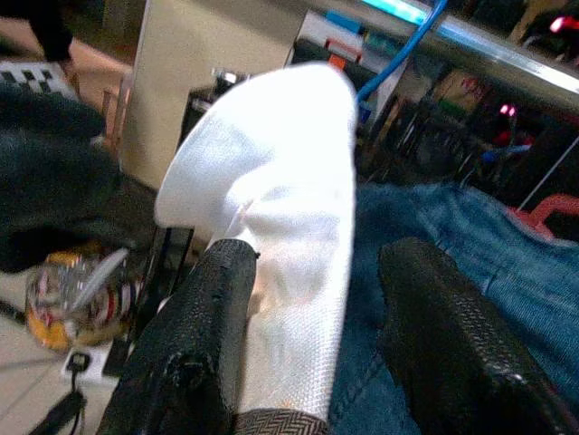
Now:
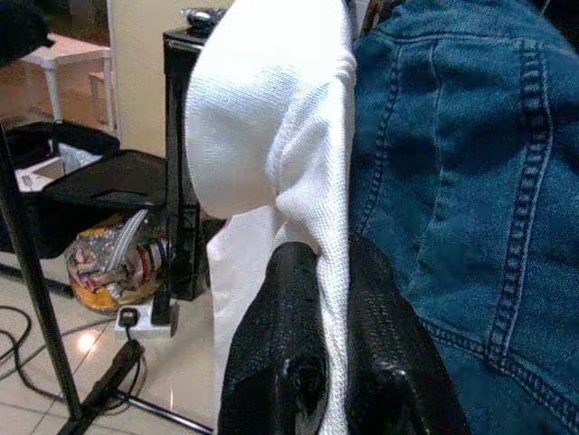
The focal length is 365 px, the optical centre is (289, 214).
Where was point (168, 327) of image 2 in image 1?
[119, 381]
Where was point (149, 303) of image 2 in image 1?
[106, 349]
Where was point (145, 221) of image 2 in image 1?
[123, 263]
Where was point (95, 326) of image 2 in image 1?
[40, 365]
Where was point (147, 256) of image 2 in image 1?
[116, 297]
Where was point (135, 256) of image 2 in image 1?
[103, 296]
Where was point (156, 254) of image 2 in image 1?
[127, 296]
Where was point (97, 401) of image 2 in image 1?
out of view
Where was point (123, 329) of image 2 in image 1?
[69, 375]
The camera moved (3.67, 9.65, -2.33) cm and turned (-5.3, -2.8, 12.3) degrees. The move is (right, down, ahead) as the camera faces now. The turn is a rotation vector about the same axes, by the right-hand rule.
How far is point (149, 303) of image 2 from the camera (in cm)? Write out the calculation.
Same point in image 1: (106, 349)
Lens distortion: small
Corrected for the turn = (106, 349) rotated by (5.3, 2.8, -12.3) degrees = (161, 341)
Shift in y = 341 − 303 = 38 px
Pixels from centre = 341 − 214 = 127 px
Depth = (focal length × move down − pixels from centre × move ahead) / shift = (365 × 9.65 − 127 × (-2.33)) / 38 = (3522.25 − (-295.91)) / 38 = 3818.16 / 38 = 100.5 cm
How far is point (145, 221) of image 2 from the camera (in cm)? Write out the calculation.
Same point in image 1: (123, 263)
Lens distortion: small
Corrected for the turn = (123, 263) rotated by (5.3, 2.8, -12.3) degrees = (156, 260)
Shift in y = 260 − 221 = 39 px
Pixels from centre = 260 − 214 = 46 px
Depth = (focal length × move down − pixels from centre × move ahead) / shift = (365 × 9.65 − 46 × (-2.33)) / 39 = (3522.25 − (-107.18)) / 39 = 3629.43 / 39 = 93.1 cm
